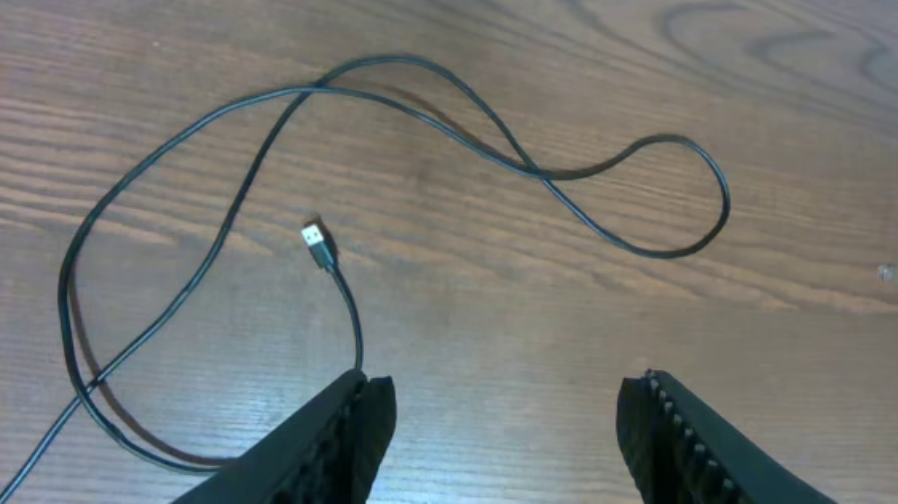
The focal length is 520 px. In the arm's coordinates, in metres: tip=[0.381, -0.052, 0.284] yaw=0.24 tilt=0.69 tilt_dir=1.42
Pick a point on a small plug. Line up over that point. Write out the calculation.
Small plug: at (318, 238)
Spot straight below the gripper: (383, 330)
Offset right in the image ≈ -0.048 m
Offset up in the image ≈ 0.063 m
Image right, in the arm's axes = (cos(yaw), sin(yaw)) = (cos(0.24), sin(0.24)) = (0.971, 0.238)
Image up, in the arm's axes = (-sin(yaw), cos(yaw)) = (-0.238, 0.971)
Move = offset right × image right + offset up × image up = -0.048 × (0.971, 0.238) + 0.063 × (-0.238, 0.971) = (-0.062, 0.050) m
New position = tip + move = (0.381, -0.052) + (-0.062, 0.050) = (0.319, -0.002) m
Distance to move = √((-0.062)² + 0.050²) = 0.080 m
Lined up before moving (within 0.02 m)? 0.080 ≥ 0.02, so no
